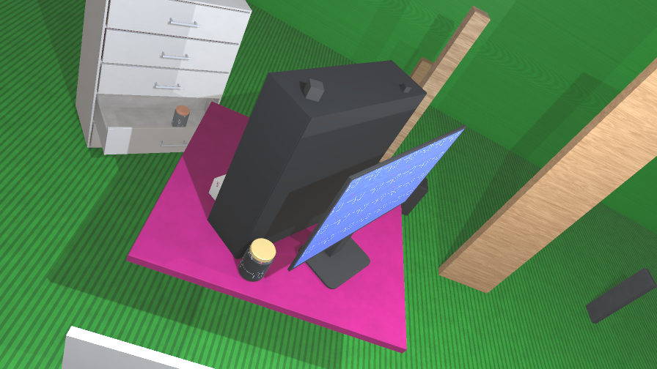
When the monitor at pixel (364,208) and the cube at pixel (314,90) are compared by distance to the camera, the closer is the cube.
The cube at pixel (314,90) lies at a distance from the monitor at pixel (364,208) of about 0.38 m.
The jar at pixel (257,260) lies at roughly 1.23 m from the camera.
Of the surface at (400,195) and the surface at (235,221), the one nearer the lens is the surface at (235,221).
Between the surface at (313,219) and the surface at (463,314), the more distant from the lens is the surface at (463,314).
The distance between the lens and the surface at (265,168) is 1.13 m.
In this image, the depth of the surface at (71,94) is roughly 2.41 m.
